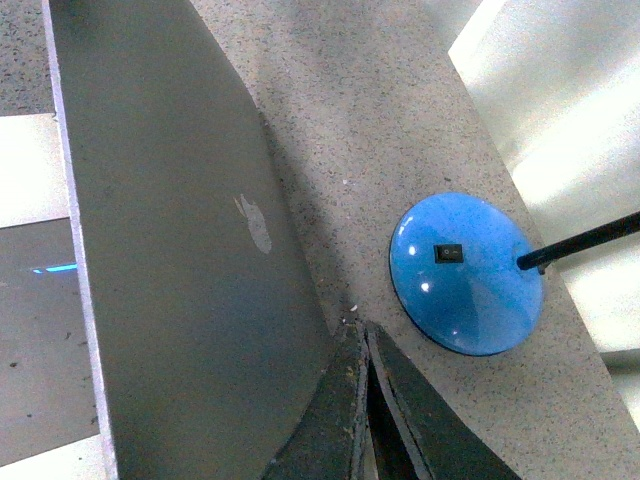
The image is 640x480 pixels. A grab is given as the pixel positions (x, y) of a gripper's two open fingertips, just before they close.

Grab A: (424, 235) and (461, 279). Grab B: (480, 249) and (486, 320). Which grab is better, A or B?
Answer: A

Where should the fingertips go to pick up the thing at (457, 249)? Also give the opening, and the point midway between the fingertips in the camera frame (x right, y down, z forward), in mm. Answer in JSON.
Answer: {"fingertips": [[441, 235], [446, 279]], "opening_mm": 37, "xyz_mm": [95, 10, 308]}

